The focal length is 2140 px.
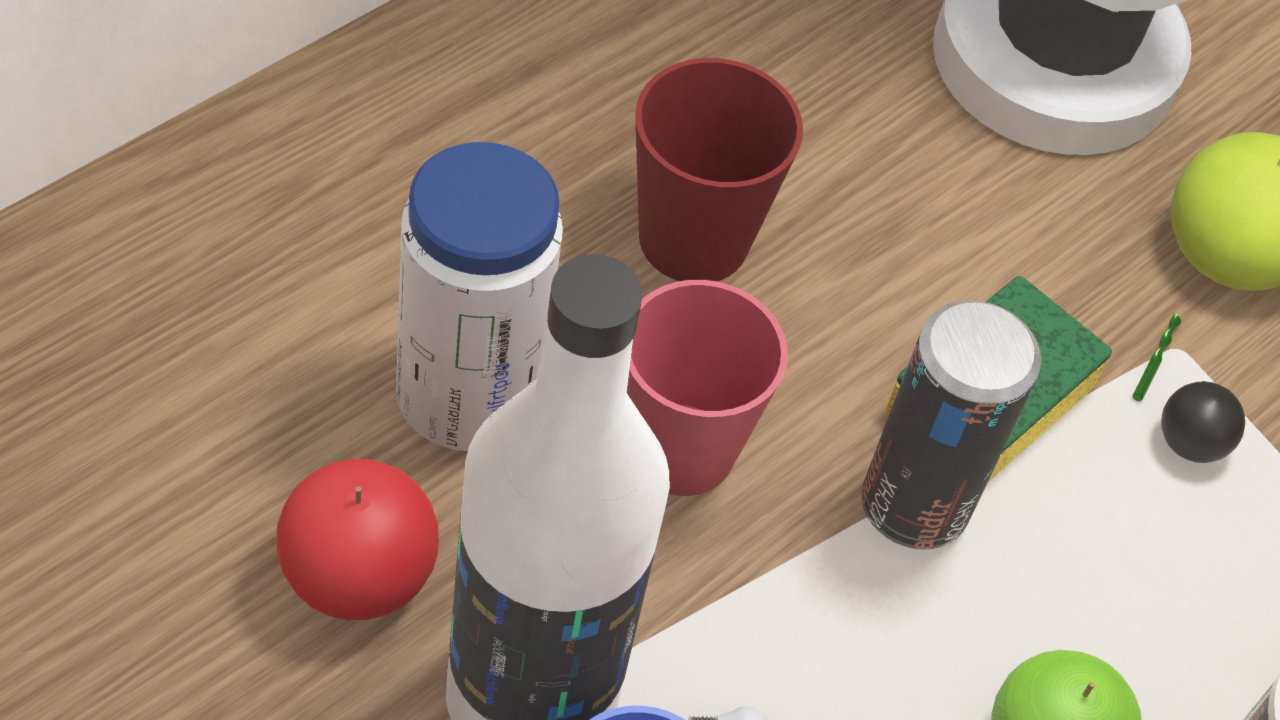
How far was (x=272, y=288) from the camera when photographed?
1050 mm

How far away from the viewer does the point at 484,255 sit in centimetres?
88.5

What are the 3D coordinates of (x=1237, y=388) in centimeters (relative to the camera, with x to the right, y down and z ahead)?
(30.2, 1.4, 108.2)

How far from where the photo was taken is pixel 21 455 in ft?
3.220

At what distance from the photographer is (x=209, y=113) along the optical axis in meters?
1.108

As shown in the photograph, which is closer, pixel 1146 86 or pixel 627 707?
pixel 627 707

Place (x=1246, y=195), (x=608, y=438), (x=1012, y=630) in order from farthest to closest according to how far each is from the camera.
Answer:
(x=1246, y=195), (x=1012, y=630), (x=608, y=438)

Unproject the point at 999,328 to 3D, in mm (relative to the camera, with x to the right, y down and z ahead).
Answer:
(154, -14, 916)

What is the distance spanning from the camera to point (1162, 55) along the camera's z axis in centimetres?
116.0

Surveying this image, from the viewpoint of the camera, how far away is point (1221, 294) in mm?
1115

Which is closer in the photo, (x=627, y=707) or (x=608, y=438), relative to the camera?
(x=608, y=438)

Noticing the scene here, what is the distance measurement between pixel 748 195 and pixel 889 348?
0.120 m

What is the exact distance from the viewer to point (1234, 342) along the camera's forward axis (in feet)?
3.603

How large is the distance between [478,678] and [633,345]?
181mm

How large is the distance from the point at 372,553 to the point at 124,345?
19.7 cm

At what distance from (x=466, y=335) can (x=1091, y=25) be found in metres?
0.397

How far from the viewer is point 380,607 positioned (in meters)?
0.921

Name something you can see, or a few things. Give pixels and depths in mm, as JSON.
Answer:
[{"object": "cup", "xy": [703, 370], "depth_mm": 1014}, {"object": "can", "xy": [949, 423], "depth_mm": 916}]
